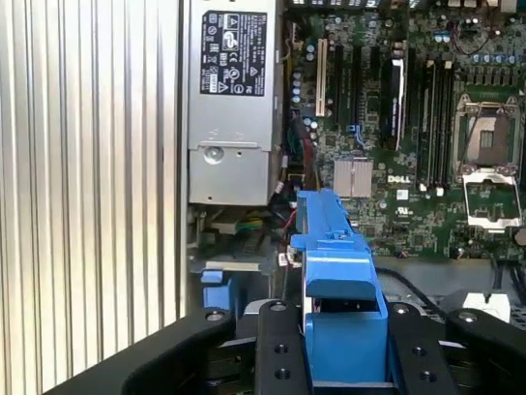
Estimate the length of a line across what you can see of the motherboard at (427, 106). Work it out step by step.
Real size ≈ 29.5 cm
Opposite edges: (423, 255), (430, 5)
Size in pixels = √((430 - 423)² + (255 - 5)²) = 250 px
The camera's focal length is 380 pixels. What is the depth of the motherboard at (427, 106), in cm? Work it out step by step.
Depth = focal length × real size / size in pixels = 380 × 29.5 / 250 = 44.8 cm
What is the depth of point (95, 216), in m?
0.493
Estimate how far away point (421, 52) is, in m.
0.443
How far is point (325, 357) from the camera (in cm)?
10.7
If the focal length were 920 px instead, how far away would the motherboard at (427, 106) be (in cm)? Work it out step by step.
Depth = focal length × real size / size in pixels = 920 × 29.5 / 250 = 108.6 cm
